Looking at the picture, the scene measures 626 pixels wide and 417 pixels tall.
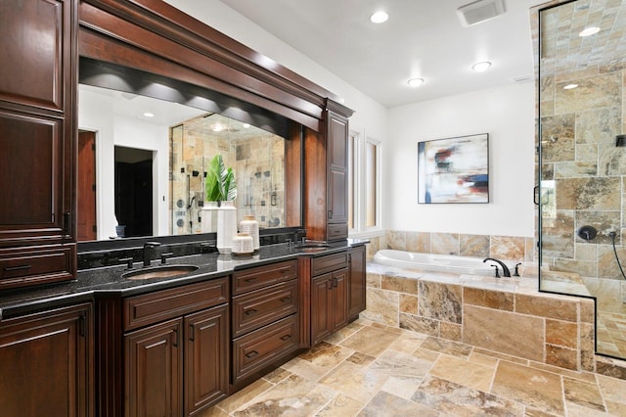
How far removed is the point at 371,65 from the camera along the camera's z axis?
360 centimetres

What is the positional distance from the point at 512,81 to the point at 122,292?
4672 mm

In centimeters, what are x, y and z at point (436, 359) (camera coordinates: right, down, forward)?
(102, 124, 264)

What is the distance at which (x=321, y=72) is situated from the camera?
12.0 feet

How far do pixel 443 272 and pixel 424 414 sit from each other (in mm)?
1837

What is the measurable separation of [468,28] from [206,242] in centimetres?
289

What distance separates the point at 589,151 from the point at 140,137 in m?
4.16

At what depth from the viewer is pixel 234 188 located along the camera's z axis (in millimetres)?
2703

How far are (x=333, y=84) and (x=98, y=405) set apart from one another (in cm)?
360

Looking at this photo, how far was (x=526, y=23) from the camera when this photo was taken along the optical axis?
276cm

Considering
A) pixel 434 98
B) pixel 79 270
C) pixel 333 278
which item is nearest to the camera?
pixel 79 270

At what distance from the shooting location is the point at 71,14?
4.96 ft

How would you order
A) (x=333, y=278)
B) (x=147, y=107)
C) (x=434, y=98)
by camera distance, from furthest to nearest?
(x=434, y=98) > (x=333, y=278) > (x=147, y=107)

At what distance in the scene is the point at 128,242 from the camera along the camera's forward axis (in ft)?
6.73

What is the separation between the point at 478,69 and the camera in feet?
12.1

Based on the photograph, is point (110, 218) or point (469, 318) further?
point (469, 318)

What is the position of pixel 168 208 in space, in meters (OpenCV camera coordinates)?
(-1.03, 0.00, 2.30)

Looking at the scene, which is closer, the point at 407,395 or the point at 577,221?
the point at 407,395

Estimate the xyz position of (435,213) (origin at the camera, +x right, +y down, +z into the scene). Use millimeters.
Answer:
(1814, 79, 4742)

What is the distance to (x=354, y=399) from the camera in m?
2.08

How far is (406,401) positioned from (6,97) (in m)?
2.62

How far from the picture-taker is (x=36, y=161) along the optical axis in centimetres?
141

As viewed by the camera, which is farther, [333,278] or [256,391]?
[333,278]
